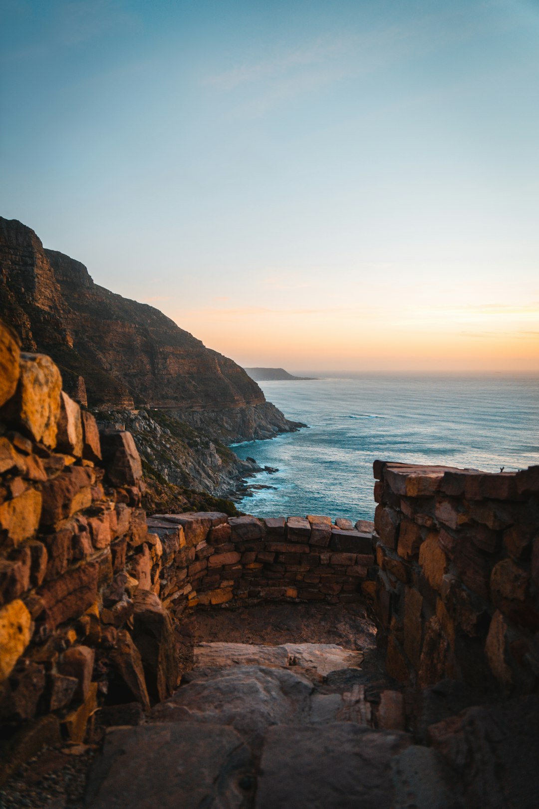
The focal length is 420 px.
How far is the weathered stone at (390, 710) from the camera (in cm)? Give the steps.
Opposite edges: (390, 690), (390, 730)
Real size ≈ 31.0 cm
Size in the image = 730 − 690 = 40 px
Depth = focal length × real size ÷ size in the image = 420 × 31.0 ÷ 40 = 325.5 cm
